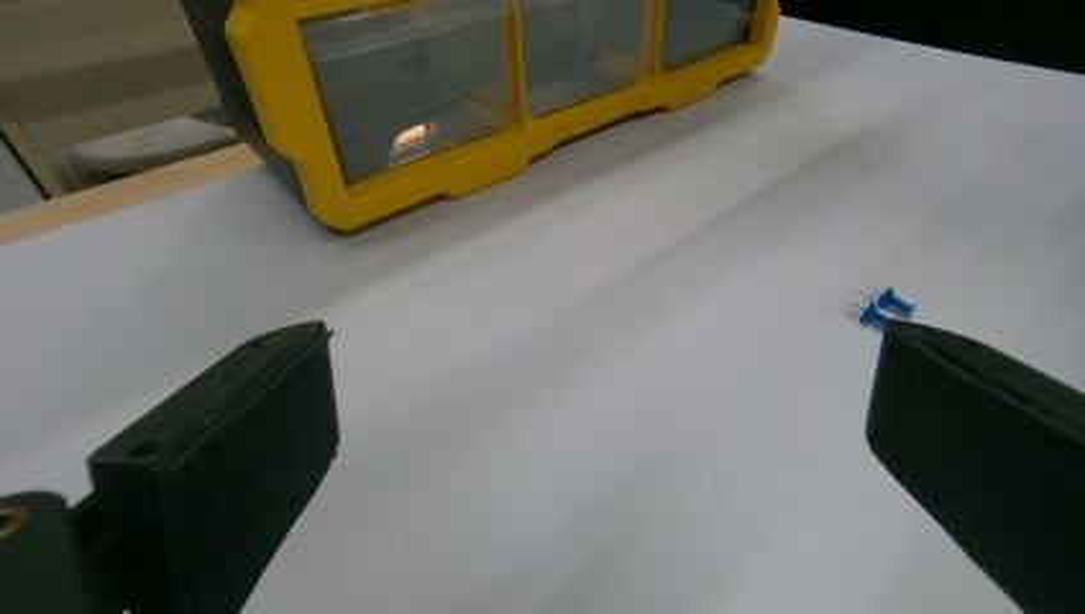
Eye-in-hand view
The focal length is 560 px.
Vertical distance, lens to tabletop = 16.9 cm
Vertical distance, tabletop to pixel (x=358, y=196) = 2.7 cm
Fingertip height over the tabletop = 8.8 cm
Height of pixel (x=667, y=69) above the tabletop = 2.7 cm
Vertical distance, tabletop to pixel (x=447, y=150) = 2.8 cm
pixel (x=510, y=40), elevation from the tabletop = 7.7 cm
